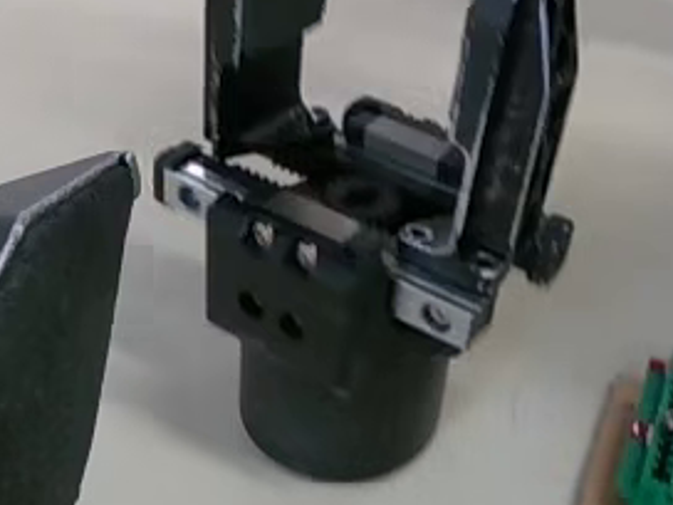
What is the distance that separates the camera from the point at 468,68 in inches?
6.41

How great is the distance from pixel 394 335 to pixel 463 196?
0.112ft

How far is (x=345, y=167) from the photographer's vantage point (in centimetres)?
20.9

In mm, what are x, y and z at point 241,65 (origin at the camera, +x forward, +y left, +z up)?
(194, 19, 37)

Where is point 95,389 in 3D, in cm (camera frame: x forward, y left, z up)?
(9.4, 2.2, -1.2)

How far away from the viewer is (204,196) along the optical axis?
203mm

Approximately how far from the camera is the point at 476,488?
226 millimetres

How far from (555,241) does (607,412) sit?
6.8cm

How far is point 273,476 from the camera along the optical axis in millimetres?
225

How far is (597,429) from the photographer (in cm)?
24.2

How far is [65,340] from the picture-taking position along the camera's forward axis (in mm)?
85

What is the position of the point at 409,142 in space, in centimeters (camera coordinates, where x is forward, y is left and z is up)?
(20.1, -1.5, 2.3)

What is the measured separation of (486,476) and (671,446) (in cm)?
4.2

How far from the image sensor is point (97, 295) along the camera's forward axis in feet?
0.307

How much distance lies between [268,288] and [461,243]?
0.125 feet

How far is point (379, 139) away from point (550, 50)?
52mm

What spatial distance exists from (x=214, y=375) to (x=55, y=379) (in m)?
0.165

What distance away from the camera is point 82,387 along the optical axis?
91mm
